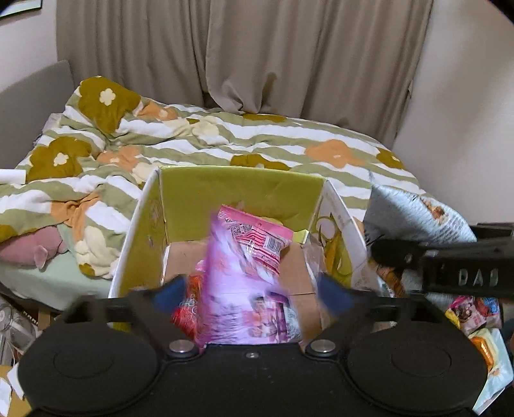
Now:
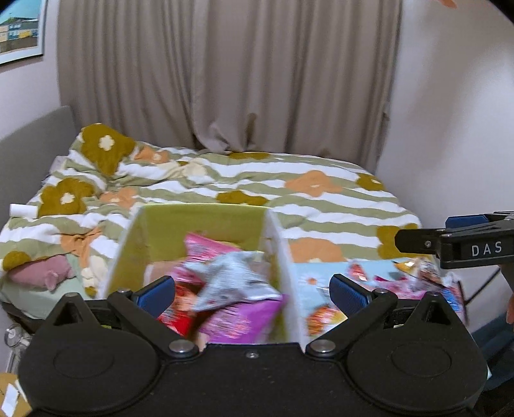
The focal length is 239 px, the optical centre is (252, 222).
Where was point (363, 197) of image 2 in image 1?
[385, 173]
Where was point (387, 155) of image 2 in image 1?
[407, 133]
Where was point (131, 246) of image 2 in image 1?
[146, 222]
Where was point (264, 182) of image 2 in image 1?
[283, 147]
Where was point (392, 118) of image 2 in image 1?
[415, 96]
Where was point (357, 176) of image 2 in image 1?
[377, 151]
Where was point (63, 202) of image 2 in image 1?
[55, 164]
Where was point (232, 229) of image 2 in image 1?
[277, 202]
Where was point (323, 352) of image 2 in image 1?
on the gripper
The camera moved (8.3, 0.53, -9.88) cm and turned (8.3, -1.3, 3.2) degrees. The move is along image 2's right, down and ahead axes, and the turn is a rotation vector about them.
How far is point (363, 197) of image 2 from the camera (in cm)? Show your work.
Match in image 1: (385, 173)
Lens distortion: too large to triangulate
Depth by eye: about 106.1 cm
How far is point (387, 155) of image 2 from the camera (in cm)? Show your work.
Match in image 1: (407, 133)
Lens distortion: too large to triangulate
Depth by eye: about 132.6 cm
